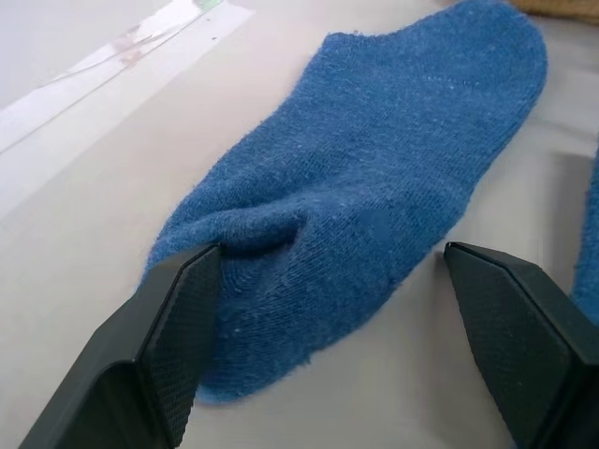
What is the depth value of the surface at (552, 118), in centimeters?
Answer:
13.5
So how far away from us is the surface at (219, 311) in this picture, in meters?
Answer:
0.089
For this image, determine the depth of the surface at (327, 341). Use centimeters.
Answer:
8.9
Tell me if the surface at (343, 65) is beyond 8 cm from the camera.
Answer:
yes
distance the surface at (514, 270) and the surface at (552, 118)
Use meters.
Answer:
0.092
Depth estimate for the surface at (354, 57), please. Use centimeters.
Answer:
14.9
